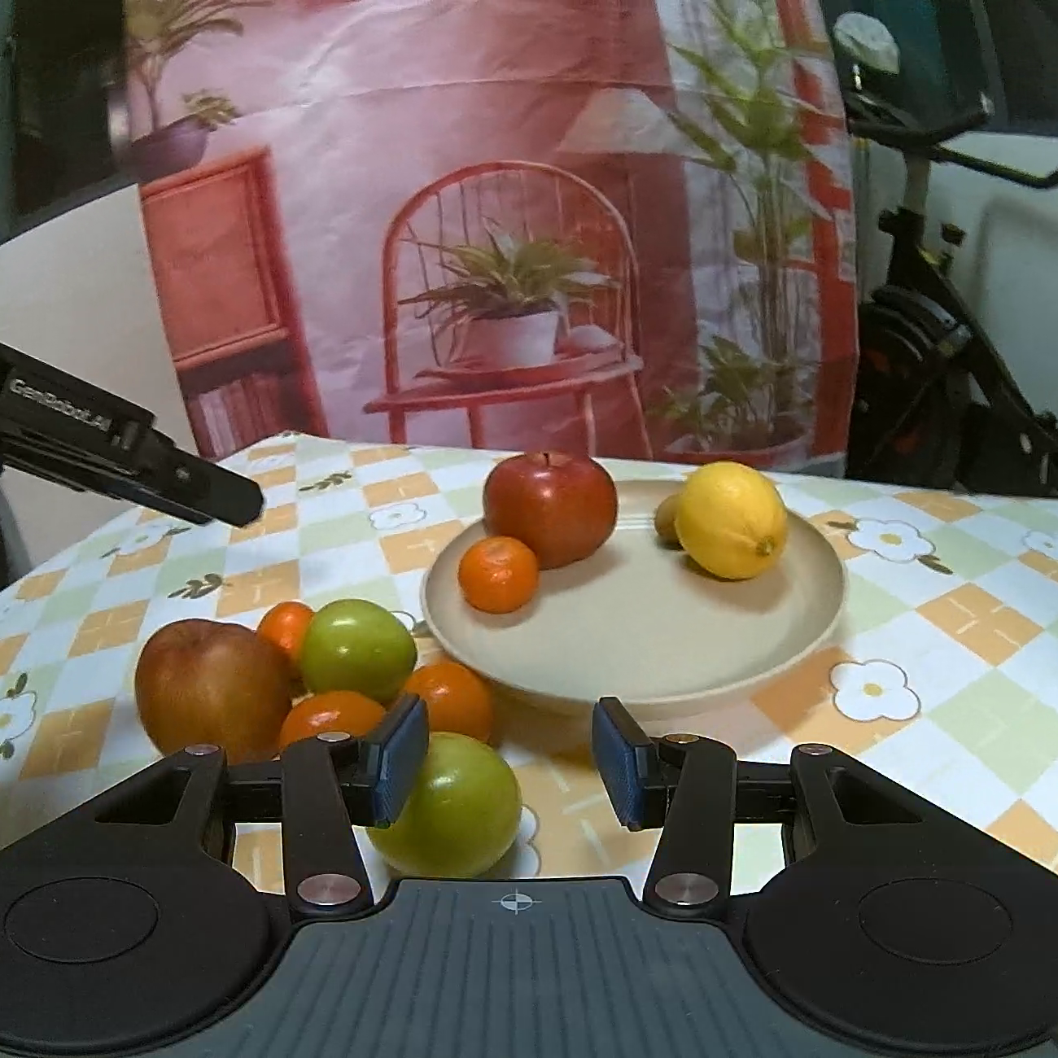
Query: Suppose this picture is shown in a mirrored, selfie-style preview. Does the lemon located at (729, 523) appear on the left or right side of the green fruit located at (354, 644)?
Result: left
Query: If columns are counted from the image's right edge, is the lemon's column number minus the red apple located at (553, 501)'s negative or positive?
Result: negative
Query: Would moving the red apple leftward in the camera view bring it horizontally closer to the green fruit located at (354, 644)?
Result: yes
